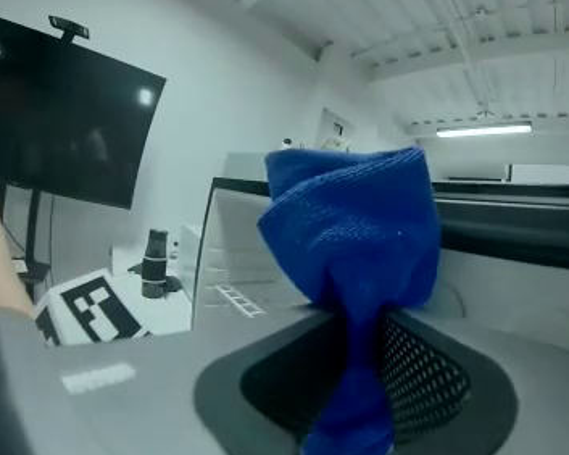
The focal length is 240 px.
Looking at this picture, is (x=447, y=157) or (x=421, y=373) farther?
(x=447, y=157)

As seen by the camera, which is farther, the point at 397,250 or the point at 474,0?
the point at 474,0

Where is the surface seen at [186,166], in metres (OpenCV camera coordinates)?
(-0.722, -0.411, 1.766)

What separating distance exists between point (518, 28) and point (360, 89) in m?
1.709

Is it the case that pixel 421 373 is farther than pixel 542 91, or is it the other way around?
pixel 542 91

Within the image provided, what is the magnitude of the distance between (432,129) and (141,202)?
3.802 m

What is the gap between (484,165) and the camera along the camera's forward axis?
2.746m

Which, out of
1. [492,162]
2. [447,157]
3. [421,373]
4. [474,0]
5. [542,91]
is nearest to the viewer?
[421,373]

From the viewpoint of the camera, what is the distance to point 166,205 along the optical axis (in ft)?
5.733

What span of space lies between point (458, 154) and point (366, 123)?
1.870 meters

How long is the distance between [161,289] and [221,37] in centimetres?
184.6

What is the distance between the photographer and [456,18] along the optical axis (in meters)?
1.117

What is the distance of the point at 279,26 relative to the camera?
1870 mm

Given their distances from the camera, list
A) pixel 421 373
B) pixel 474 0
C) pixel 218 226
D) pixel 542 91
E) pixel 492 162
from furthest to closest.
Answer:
1. pixel 492 162
2. pixel 542 91
3. pixel 474 0
4. pixel 218 226
5. pixel 421 373

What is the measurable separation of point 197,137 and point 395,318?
1941 millimetres

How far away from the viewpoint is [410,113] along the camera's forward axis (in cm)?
302.3

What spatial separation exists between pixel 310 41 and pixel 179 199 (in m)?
1.947

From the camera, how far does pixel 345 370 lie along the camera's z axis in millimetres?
103

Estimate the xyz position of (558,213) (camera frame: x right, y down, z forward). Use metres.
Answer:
(0.102, 0.000, 0.055)

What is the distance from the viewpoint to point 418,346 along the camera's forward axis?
7.2 centimetres

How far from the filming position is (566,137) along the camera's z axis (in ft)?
5.237

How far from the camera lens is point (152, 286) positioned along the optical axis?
936mm

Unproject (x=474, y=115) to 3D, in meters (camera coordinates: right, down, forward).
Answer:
(2.537, -1.507, 2.389)
